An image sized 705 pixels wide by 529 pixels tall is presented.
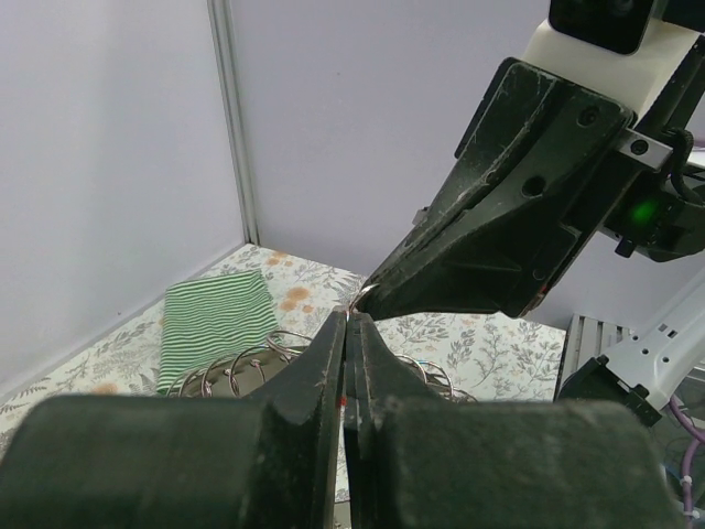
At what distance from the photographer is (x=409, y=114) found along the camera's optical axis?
29.13 inches

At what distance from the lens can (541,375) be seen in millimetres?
647

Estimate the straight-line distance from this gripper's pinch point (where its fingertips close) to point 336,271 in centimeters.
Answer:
75.7

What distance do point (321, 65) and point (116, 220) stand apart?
1.493ft

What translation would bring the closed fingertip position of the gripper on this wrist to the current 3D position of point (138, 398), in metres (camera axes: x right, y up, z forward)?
(-0.013, 0.008, -0.115)

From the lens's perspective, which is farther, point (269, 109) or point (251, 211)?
point (251, 211)

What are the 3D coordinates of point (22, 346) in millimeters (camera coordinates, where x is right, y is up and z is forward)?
(-510, -117, 649)

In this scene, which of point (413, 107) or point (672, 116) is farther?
point (413, 107)

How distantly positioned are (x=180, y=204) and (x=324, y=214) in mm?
293

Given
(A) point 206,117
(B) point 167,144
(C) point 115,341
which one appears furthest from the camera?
(A) point 206,117

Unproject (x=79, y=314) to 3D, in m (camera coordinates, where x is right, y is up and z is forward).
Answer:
(-0.467, -0.075, 0.719)

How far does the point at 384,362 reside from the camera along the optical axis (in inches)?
3.88

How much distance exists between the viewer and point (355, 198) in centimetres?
87.4

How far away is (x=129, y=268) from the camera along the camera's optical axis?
78.2cm

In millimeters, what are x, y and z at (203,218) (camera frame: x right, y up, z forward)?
(-324, 110, 912)

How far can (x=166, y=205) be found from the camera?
82.2cm

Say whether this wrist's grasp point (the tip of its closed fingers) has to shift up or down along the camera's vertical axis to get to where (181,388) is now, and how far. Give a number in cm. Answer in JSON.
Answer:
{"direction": "down", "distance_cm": 15.0}

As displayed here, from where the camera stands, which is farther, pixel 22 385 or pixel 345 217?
pixel 345 217

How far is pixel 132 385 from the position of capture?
639 millimetres

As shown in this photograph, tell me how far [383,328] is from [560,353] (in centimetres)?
28.8

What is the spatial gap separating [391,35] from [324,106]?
181mm

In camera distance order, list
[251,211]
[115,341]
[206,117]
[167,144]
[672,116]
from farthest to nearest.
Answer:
[251,211] → [206,117] → [167,144] → [115,341] → [672,116]

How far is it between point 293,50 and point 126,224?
43.8 centimetres

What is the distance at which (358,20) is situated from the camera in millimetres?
706

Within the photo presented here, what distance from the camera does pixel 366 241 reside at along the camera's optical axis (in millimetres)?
910

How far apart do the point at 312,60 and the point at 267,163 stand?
0.249m

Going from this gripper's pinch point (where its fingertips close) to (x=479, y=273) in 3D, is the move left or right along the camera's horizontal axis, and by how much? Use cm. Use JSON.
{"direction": "right", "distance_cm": 5.9}
